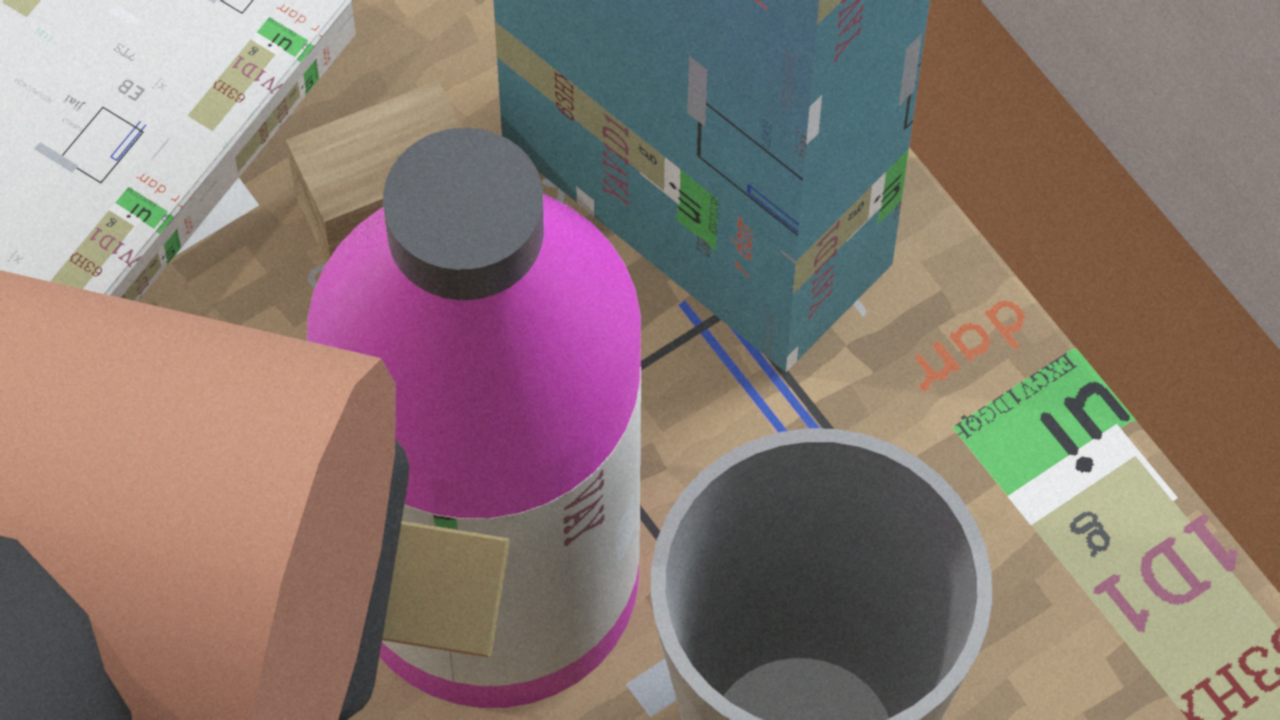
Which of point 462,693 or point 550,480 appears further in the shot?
point 462,693

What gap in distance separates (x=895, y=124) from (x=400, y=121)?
0.127 metres

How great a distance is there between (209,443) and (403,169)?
0.738ft

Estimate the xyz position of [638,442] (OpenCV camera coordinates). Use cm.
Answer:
(0.0, 1.7, 79.3)

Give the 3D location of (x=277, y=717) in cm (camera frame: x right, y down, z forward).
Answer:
(-4.8, 4.7, 49.9)

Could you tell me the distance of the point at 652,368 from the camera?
0.894 meters

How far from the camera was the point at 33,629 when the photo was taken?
47.6 cm

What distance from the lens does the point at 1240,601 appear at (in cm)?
86.9

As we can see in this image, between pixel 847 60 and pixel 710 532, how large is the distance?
0.102 metres

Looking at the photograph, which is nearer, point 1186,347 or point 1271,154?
point 1271,154

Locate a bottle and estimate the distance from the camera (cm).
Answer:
(503,400), 73.0 cm

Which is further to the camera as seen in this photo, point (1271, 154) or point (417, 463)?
point (1271, 154)

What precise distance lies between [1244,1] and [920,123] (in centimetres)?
23.6

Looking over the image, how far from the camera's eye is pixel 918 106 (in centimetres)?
171.4

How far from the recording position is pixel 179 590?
481 millimetres

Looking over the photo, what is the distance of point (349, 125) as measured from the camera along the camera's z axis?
890 millimetres

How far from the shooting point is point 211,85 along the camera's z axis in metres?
0.907

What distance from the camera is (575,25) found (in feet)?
2.738
